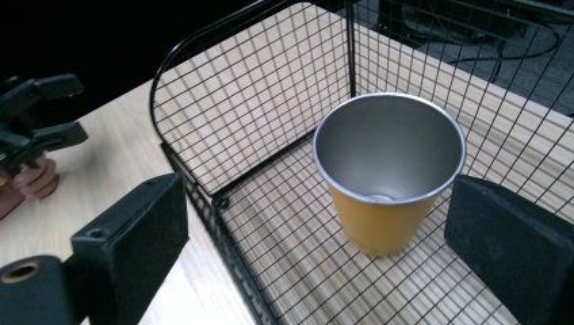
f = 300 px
distance camera to point <79, 141> ... 307mm.
distance from point <435, 180> to point <122, 172> ... 358mm.
the cup observed depth ... 258mm.
